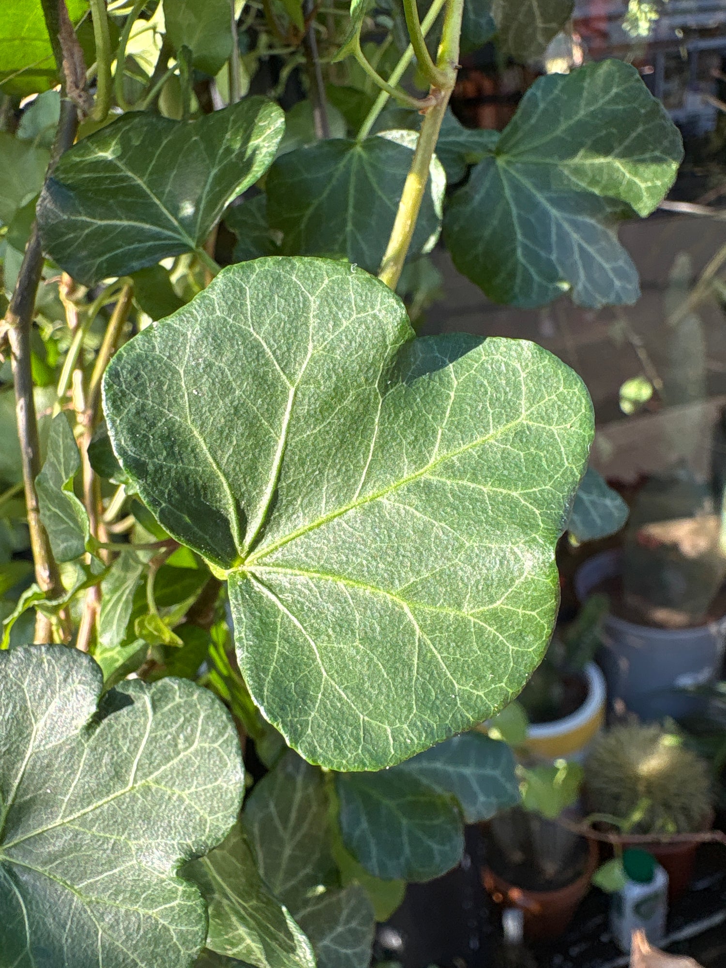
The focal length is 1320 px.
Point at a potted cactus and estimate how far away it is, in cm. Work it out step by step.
Position in the image: (649, 794)
Endpoints: (611, 729), (690, 876)
Size in the image = √((690 − 611)² + (876 − 729)²) = 167 px
Physical size ≈ 15.6 cm
Depth = focal length × physical size / size in the image = 1320 × 15.6 / 167 = 123.3 cm
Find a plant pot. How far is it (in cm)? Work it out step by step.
Position in the image: (543, 902)
Endpoints: (497, 903), (588, 889)
Size in the image = √((588 − 497)² + (903 − 889)²) = 92 px
Physical size ≈ 8.1 cm
Depth = focal length × physical size / size in the image = 1320 × 8.1 / 92 = 116.2 cm
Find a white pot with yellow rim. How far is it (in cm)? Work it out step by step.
Position in the image: (572, 725)
Endpoints: (542, 757), (604, 676)
Size in the image = √((604 − 542)² + (757 − 676)²) = 102 px
Physical size ≈ 9.6 cm
Depth = focal length × physical size / size in the image = 1320 × 9.6 / 102 = 124.2 cm
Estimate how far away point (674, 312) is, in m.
1.405
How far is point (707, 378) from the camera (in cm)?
147.0
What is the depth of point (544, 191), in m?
0.667
